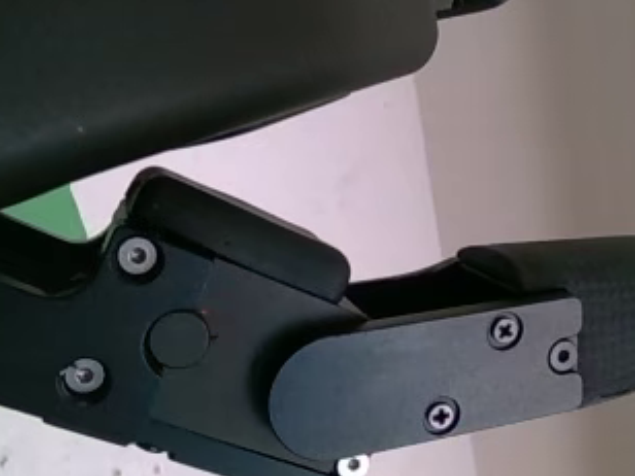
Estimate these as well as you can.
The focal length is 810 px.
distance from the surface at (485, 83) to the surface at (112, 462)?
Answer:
0.365 m
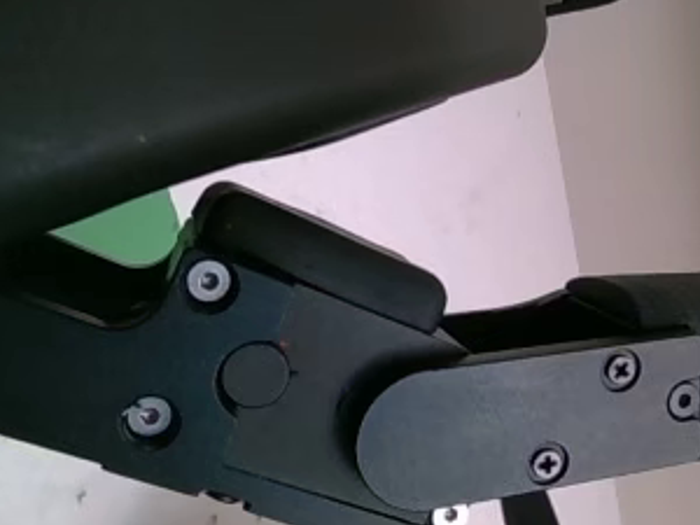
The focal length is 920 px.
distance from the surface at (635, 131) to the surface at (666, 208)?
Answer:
0.050 m
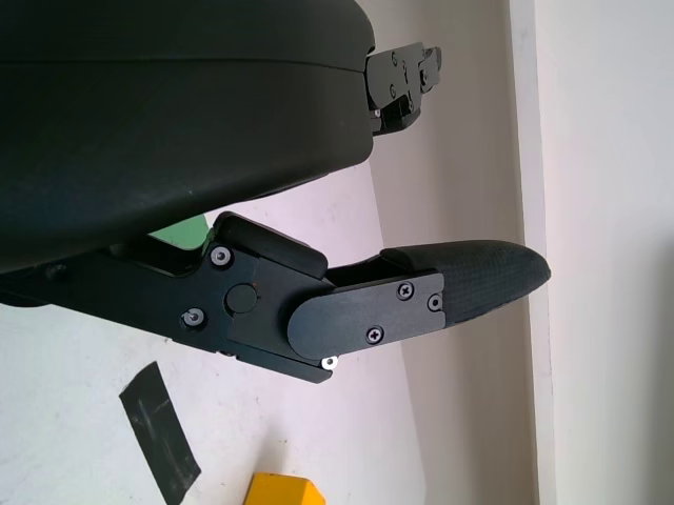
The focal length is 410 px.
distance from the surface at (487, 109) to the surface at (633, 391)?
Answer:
0.393 m
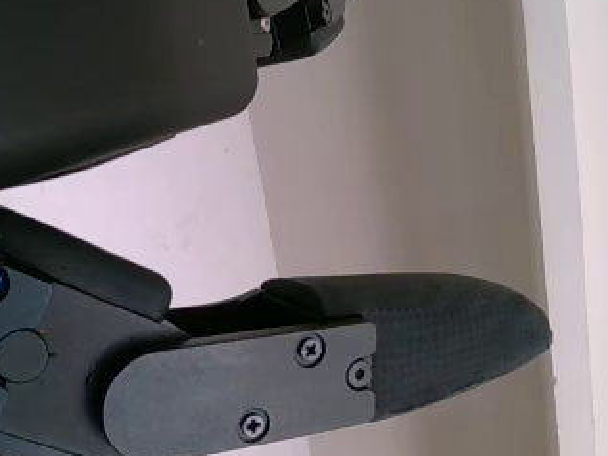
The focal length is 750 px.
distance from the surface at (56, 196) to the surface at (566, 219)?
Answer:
0.317 m
